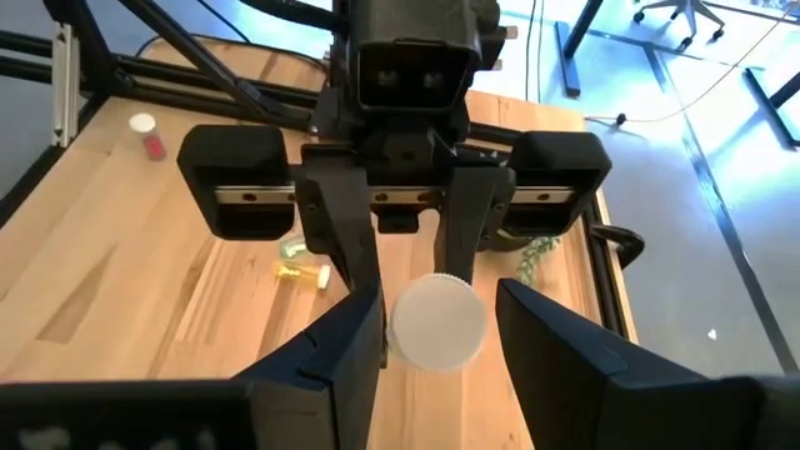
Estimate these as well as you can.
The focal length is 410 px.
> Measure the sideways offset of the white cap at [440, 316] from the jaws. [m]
Left 0.002 metres
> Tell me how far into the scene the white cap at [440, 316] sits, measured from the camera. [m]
0.110 metres
